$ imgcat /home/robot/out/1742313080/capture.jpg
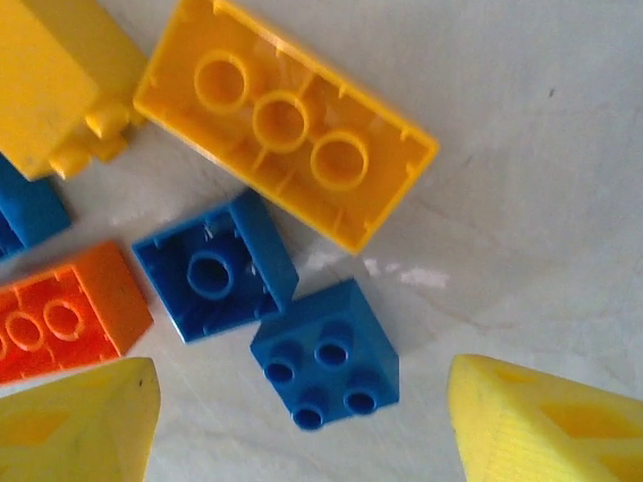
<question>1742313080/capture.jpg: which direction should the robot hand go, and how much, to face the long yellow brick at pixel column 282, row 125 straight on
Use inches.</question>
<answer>0.2 inches left, then 1.7 inches up</answer>
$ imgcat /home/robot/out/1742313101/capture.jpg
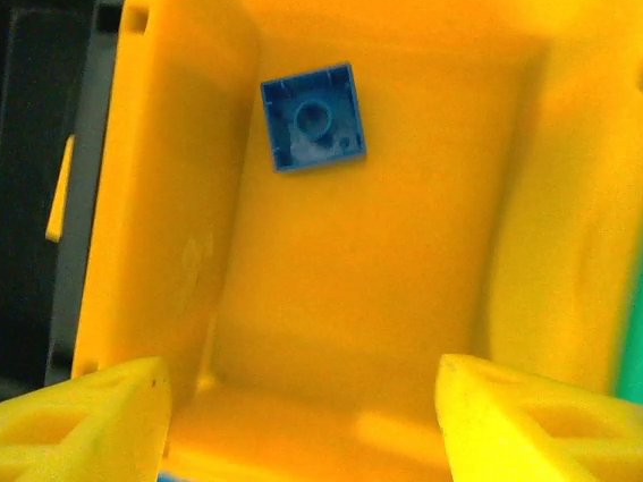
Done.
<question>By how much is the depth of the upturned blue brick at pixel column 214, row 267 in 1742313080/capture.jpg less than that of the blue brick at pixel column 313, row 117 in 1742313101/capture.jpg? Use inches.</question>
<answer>1.1 inches</answer>
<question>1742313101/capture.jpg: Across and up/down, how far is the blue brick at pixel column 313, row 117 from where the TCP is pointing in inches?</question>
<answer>0.2 inches right, then 1.3 inches up</answer>
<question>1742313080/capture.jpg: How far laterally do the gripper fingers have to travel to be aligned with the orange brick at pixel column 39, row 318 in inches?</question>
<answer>3.1 inches left</answer>
